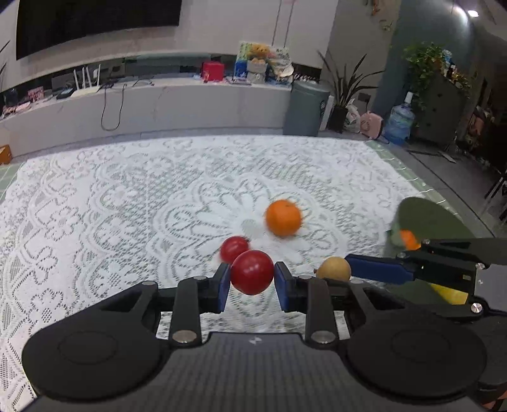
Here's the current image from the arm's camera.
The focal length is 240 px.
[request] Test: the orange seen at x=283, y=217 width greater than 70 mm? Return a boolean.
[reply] false
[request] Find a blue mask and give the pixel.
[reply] The camera can't see the blue mask from here.
